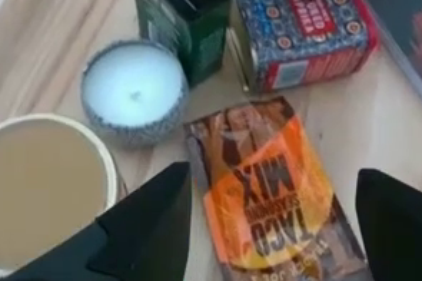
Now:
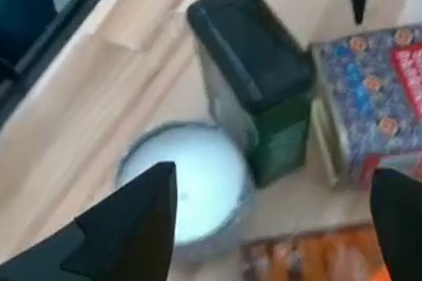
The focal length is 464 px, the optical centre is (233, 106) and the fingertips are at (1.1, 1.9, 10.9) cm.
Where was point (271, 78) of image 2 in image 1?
out of view
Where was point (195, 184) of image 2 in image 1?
[145, 85]
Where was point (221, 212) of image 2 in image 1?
[169, 101]
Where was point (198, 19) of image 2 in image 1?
out of view
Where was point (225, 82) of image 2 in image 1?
[163, 0]
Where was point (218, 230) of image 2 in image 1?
[166, 116]
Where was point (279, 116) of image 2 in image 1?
[205, 25]
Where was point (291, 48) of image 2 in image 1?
out of view
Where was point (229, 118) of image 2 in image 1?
[163, 33]
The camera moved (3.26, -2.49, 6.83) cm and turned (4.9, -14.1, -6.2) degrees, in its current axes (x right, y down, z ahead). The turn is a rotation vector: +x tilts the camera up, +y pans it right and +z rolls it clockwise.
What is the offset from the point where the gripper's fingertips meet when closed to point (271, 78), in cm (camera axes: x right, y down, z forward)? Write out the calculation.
In image 1: out of view, so can't triangulate
Depth: about 16.8 cm
Right of the camera = (x - centre x) * depth / focal length = (271 - 233) * 16.8 / 464 = 1.4 cm
Down from the camera = (y - centre y) * depth / focal length = (78 - 106) * 16.8 / 464 = -1.0 cm
From the fingertips = (right, down, depth) - fingertips = (1.4, -1.0, 16.8) - (1.1, 1.9, 10.9) = (0.3, -2.9, 5.9) cm
Would the fingertips close on that exact spot? no
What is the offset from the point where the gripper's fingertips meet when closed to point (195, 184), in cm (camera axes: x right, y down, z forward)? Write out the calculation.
In image 1: (145, 85)
Lens distortion: small
Without the rotation = (145, 85) rotated by (-4.9, 14.1, 6.2) degrees = (261, 122)
Disparity in x = 261 - 195 = 66 px
Pixels from centre = 261 - 233 = 28 px
Depth = (focal length * move right - pixels from centre * move ahead) / disparity = (464 * 3.26 - 28 * 6.83) / 66 = (1512.64 - 191.24) / 66 = 1321.4 / 66 = 20.0 cm
Right of the camera = (x - centre x) * depth / focal length = (195 - 233) * 20.0 / 464 = -1.6 cm
Down from the camera = (y - centre y) * depth / focal length = (184 - 106) * 20.0 / 464 = 3.4 cm
From the fingertips = (right, down, depth) - fingertips = (-1.6, 3.4, 20.0) - (1.1, 1.9, 10.9) = (-2.7, 1.5, 9.1) cm
Would the fingertips close on that exact spot? no
